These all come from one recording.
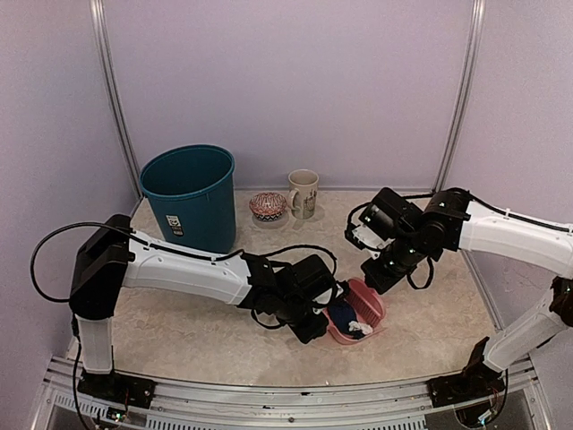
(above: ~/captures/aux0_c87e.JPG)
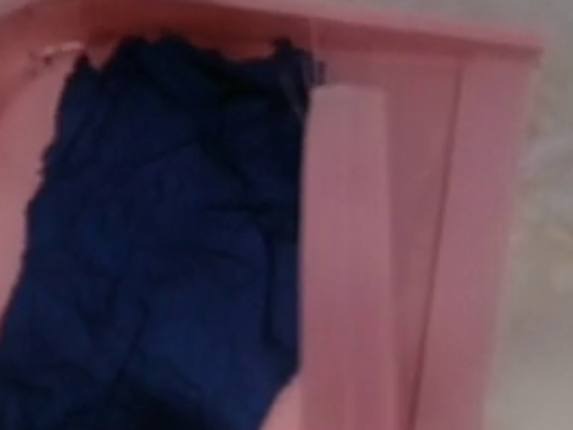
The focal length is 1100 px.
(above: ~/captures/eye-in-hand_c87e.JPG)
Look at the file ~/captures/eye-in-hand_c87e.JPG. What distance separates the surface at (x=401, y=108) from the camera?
23.2 cm
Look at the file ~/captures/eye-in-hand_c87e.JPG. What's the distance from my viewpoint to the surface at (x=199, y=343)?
22.0 cm
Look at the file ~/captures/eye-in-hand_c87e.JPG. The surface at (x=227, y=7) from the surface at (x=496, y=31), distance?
5.9 cm
